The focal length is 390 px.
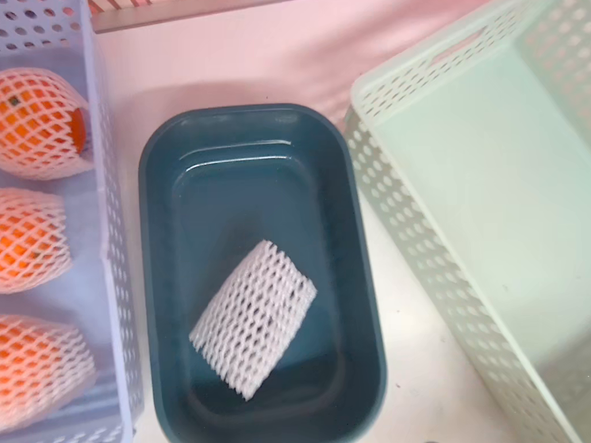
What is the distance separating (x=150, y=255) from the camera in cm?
26.8

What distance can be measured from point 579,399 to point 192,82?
0.453m

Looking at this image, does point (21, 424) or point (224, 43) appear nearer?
point (21, 424)

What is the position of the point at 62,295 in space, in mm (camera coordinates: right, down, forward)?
(-195, 58, 304)

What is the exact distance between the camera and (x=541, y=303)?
38.1 cm

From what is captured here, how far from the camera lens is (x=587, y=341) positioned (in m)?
0.379

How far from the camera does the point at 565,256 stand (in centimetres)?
39.7

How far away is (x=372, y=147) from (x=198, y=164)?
0.152 metres

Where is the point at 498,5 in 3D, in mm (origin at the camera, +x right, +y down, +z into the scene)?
(169, -169, 354)

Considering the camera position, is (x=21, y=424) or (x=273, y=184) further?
(x=273, y=184)

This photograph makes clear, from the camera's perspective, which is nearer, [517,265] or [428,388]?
[428,388]

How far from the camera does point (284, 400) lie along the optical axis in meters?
0.314

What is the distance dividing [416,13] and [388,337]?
0.324 meters

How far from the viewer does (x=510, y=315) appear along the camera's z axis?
14.64 inches

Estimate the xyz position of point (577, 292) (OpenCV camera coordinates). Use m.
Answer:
(0.269, 0.066, 0.390)

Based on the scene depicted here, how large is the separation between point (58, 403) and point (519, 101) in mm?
500

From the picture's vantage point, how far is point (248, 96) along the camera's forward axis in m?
0.383

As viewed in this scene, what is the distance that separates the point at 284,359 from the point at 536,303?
9.65 inches

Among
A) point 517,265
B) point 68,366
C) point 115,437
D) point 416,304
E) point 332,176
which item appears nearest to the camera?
point 115,437

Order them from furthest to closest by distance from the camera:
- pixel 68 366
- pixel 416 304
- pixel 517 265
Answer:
pixel 517 265
pixel 416 304
pixel 68 366

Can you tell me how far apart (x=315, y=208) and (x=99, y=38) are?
0.261 meters

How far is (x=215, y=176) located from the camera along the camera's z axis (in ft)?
1.153

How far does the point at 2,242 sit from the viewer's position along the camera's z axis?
0.250 metres
